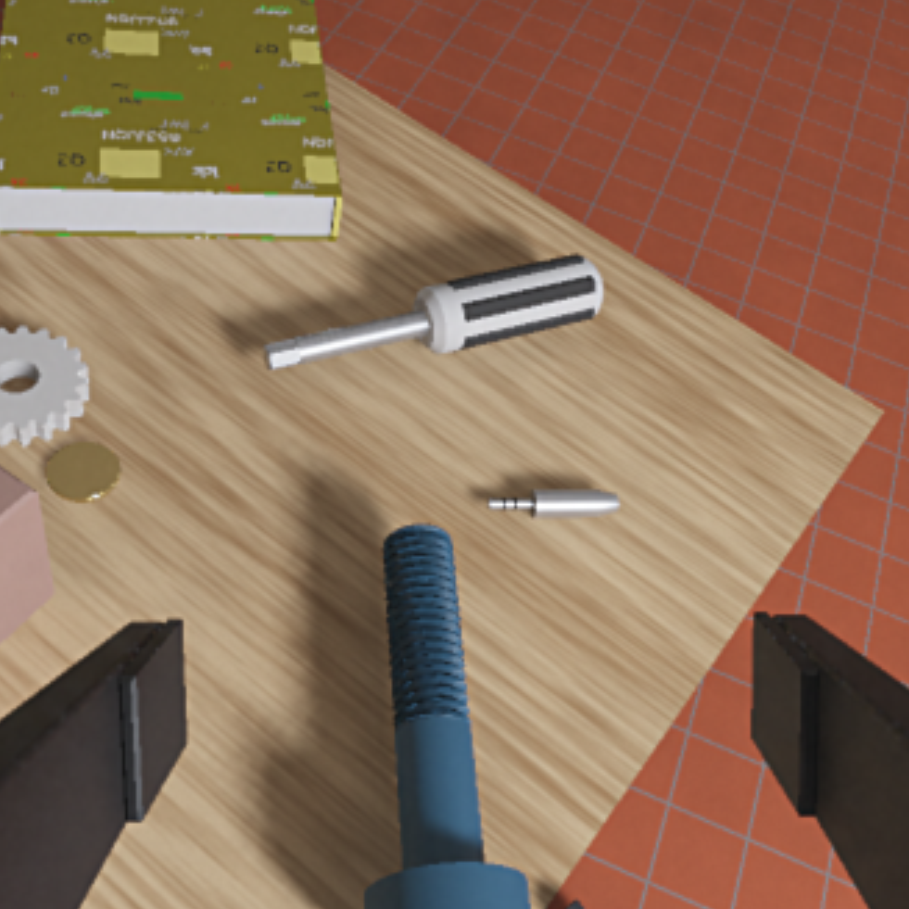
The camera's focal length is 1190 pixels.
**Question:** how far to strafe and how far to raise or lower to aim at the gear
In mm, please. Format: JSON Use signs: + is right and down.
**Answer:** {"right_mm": -132, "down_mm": -11}

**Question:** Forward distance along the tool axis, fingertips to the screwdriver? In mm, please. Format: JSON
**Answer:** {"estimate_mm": 240}

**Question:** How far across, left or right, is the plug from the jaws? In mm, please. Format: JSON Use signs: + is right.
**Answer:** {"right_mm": 30}

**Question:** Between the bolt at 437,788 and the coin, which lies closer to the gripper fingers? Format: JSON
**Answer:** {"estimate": "bolt"}

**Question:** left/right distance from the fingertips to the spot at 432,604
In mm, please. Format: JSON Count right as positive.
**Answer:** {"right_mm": -9}

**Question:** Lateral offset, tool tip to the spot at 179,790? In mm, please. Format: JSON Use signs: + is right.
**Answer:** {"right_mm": -71}

